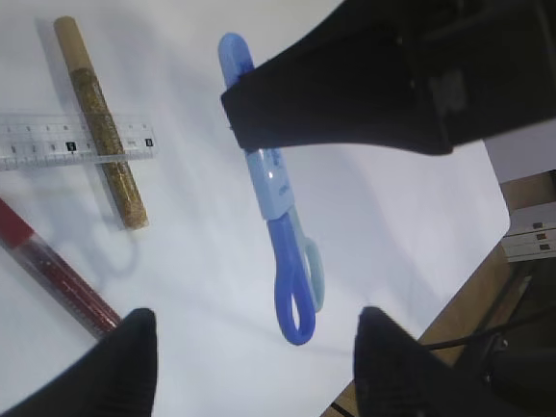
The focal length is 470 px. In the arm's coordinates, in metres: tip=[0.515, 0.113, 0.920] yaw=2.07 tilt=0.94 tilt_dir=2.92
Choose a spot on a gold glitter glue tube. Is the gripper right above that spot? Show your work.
Gold glitter glue tube: pixel (87, 86)
Spot straight below the gripper: (35, 344)
Offset right in the image ≈ 0.007 m
Offset up in the image ≈ 0.144 m
Image right, in the arm's axes = (cos(yaw), sin(yaw)) = (cos(2.07), sin(2.07)) = (-0.479, 0.878)
Image up, in the arm's axes = (-sin(yaw), cos(yaw)) = (-0.878, -0.479)
Move = offset right × image right + offset up × image up = 0.007 × (-0.479, 0.878) + 0.144 × (-0.878, -0.479) = (-0.130, -0.063) m
New position = tip + move = (0.515, 0.113) + (-0.130, -0.063) = (0.385, 0.050) m
Distance to move = √((-0.130)² + (-0.063)²) = 0.144 m
Lined up (within 0.02 m)? 0.144 ≥ 0.02, so no
